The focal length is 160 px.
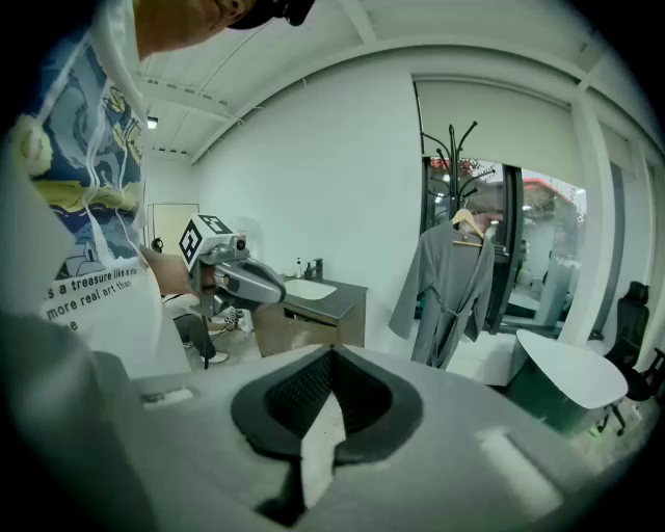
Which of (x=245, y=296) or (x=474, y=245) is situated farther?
(x=474, y=245)

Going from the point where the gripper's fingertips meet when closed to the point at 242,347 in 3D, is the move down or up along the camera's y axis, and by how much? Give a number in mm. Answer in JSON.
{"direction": "down", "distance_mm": 740}

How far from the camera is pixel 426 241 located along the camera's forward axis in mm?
594

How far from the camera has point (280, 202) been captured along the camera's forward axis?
1354 mm

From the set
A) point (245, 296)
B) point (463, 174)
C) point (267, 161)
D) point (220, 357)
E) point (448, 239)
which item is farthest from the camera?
point (267, 161)

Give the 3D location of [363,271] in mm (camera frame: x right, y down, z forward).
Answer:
(205, 40, 1093)

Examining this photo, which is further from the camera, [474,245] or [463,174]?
[463,174]

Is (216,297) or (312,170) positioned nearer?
(216,297)

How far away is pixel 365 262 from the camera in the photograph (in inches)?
42.34

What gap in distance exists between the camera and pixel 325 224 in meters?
1.171

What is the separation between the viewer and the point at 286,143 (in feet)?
4.025

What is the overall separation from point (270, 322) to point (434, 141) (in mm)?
1709

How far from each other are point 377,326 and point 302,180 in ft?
4.317

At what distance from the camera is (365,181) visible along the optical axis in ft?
3.213

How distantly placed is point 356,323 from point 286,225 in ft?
3.318

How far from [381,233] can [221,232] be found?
934 mm

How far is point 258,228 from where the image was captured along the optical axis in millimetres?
1532

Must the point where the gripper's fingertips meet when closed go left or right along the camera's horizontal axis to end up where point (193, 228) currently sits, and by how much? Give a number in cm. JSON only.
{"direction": "left", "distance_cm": 19.4}

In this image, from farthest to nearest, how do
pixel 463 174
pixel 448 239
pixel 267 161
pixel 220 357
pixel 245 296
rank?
pixel 267 161
pixel 220 357
pixel 463 174
pixel 448 239
pixel 245 296

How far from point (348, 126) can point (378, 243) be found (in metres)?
0.926

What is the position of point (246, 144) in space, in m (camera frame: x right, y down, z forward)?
(-1.075, -1.494, 1.498)

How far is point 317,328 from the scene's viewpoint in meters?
0.777

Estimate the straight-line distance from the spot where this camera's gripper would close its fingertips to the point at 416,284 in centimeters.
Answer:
63.3

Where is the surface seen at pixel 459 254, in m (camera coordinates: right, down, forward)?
(0.580, -0.056, 0.610)

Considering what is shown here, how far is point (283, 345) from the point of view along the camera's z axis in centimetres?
95.0

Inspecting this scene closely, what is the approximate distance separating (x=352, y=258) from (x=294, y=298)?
1.623ft

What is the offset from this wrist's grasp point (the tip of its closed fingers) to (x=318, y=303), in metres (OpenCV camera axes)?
(-0.079, 0.155, 0.737)
